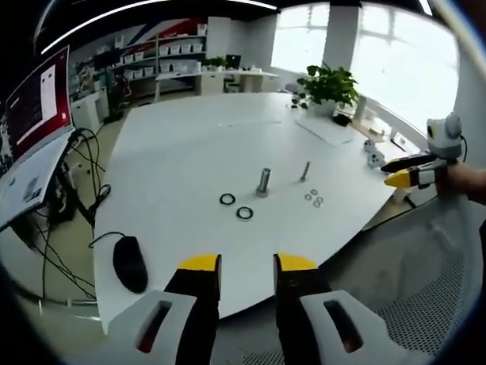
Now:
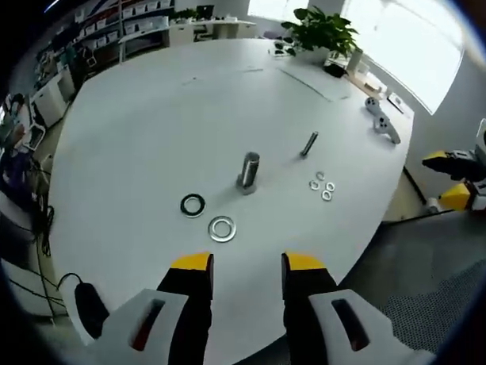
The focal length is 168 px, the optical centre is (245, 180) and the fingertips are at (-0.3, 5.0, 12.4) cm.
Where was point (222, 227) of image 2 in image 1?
[245, 213]
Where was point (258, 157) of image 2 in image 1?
[269, 170]
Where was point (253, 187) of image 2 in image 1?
[267, 192]
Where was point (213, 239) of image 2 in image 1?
[239, 219]
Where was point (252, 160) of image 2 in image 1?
[266, 172]
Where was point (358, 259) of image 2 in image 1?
[339, 250]
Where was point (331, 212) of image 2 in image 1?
[319, 214]
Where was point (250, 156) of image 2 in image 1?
[264, 170]
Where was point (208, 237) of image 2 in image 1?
[236, 217]
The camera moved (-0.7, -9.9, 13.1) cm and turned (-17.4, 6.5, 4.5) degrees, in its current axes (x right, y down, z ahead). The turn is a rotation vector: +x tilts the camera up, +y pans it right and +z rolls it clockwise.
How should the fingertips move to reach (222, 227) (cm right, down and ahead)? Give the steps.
Same point in image 1: (245, 213)
Lens distortion: small
Corrected for the turn = (245, 213) rotated by (17.4, -6.5, -4.5) degrees = (226, 162)
Disparity in y = 162 - 227 = -65 px
Pixels from centre = 162 - 180 = -18 px
Depth = (focal length · move down - pixels from centre · move ahead) / disparity = (168 · (-9.9) - (-18) · 13.1) / (-65) = (-1663.2 - (-235.8)) / (-65) = -1427.4 / (-65) = 22.0 cm
Right of the camera ≈ -3.1 cm
Down from the camera ≈ 6.5 cm
From the fingertips = (right, down, depth) - fingertips = (-3.1, 6.5, 22.0) - (-0.3, 5.0, 12.4) = (-2.8, 1.5, 9.6) cm
Is that point where the fingertips would close? no
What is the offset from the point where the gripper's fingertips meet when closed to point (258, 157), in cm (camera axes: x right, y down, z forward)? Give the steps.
Same point in image 1: (269, 170)
Lens distortion: small
Corrected for the turn = (269, 170) rotated by (17.4, -6.5, -4.5) degrees = (248, 115)
Disparity in y = 115 - 157 = -42 px
Pixels from centre = 115 - 180 = -65 px
Depth = (focal length · move down - pixels from centre · move ahead) / disparity = (168 · (-9.9) - (-65) · 13.1) / (-42) = (-1663.2 - (-851.5)) / (-42) = -811.7 / (-42) = 19.3 cm
Right of the camera = (x - centre x) · depth / focal length = (258 - 245) · 19.3 / 168 = 1.5 cm
Down from the camera = (y - centre y) · depth / focal length = (157 - 180) · 19.3 / 168 = -2.6 cm
From the fingertips = (right, down, depth) - fingertips = (1.5, -2.6, 19.3) - (-0.3, 5.0, 12.4) = (1.8, -7.6, 6.9) cm
Is that point where the fingertips would close? no
